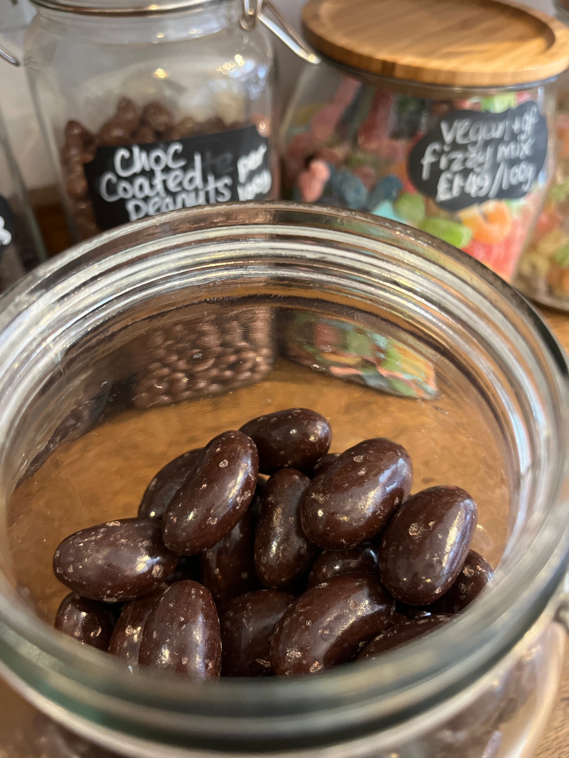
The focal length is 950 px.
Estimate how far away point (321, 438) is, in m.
0.290
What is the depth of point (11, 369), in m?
0.261
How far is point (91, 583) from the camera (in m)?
0.254
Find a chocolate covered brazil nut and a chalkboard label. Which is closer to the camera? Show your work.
Chocolate covered brazil nut: pixel (113, 559), depth ≈ 25.5 cm
Chalkboard label: pixel (177, 174), depth ≈ 34.4 cm
Depths: 25.5 < 34.4
Closer: chocolate covered brazil nut
